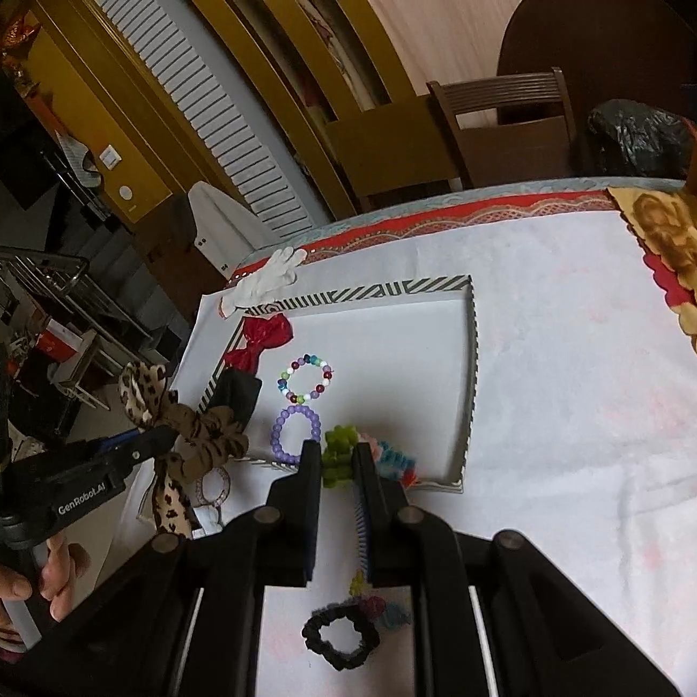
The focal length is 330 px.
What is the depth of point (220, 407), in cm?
24.2
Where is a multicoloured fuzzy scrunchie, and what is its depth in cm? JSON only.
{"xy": [341, 456], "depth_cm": 13.2}
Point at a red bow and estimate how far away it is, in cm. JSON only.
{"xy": [260, 341], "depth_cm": 45.2}
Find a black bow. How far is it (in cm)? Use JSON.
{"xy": [239, 400], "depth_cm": 38.8}
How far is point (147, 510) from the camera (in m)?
0.392
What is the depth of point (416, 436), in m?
0.293
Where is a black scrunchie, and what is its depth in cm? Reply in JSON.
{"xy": [341, 638], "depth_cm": 20.5}
